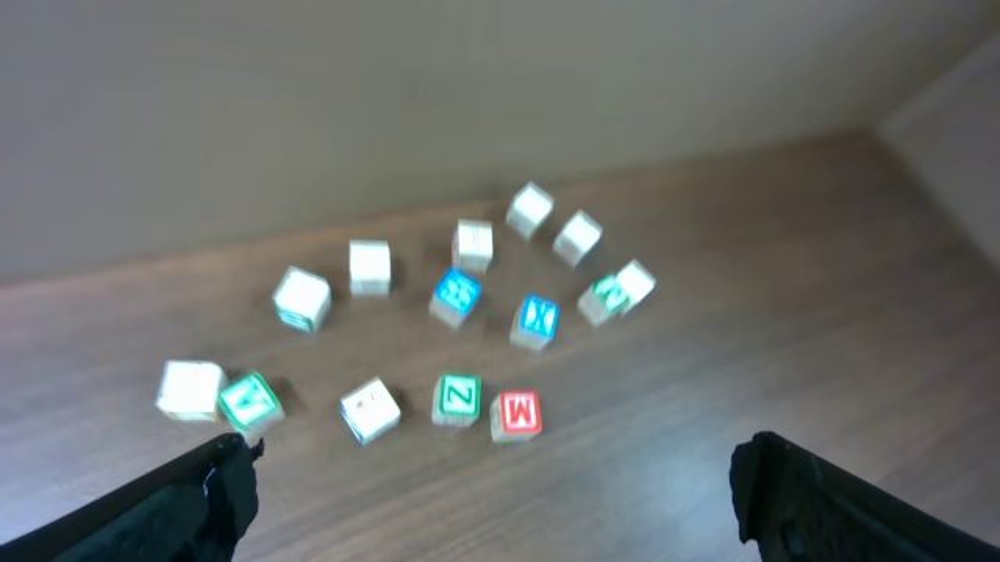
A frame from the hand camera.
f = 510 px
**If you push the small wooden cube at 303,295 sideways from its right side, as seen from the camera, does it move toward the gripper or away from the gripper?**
away from the gripper

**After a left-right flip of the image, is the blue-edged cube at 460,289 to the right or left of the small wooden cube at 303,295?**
left

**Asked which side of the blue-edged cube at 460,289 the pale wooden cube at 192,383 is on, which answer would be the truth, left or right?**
left

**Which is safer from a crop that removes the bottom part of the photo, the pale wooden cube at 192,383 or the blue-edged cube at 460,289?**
the blue-edged cube

